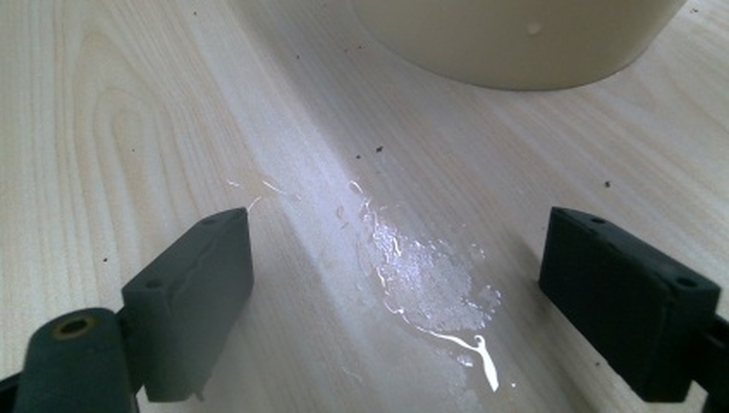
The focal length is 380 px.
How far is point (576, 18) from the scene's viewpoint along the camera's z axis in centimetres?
11.1

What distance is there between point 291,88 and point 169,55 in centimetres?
5.4

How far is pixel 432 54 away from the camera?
13.6 cm

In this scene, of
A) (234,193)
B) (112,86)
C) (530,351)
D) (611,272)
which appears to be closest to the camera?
(611,272)

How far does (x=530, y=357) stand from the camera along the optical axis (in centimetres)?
9.3

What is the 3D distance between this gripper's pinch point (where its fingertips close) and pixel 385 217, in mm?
4

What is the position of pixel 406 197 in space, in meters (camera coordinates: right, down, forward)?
(0.013, -0.003, 0.116)

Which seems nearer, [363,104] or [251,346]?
[251,346]

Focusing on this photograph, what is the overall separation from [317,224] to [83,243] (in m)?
0.069

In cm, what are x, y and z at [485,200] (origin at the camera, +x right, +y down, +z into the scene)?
(3.8, -0.2, 11.5)

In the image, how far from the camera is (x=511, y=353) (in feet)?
0.307

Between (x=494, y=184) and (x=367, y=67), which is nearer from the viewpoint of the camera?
(x=494, y=184)

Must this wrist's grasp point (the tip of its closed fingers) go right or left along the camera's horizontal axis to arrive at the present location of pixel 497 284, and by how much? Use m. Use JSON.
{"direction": "right", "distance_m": 0.028}

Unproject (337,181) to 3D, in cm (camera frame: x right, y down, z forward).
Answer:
(-0.8, -0.8, 11.9)

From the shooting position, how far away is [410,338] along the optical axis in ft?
0.314

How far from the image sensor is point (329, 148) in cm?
12.5

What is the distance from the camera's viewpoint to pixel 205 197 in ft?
0.382

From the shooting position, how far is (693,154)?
12.3 centimetres

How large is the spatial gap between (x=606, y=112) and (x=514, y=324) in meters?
0.086

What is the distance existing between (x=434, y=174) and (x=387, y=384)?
63 mm

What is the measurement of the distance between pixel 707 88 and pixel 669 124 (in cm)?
2.7

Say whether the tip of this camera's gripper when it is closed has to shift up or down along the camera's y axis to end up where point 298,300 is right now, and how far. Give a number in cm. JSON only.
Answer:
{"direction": "down", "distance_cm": 1.9}

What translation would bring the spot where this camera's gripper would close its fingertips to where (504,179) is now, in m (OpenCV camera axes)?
(0.036, -0.015, 0.006)

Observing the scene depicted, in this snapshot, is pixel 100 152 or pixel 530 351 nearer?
pixel 530 351

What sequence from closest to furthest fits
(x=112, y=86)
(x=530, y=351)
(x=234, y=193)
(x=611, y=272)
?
1. (x=611, y=272)
2. (x=530, y=351)
3. (x=234, y=193)
4. (x=112, y=86)

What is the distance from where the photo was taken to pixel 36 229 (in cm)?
11.2

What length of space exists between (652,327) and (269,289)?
0.084m
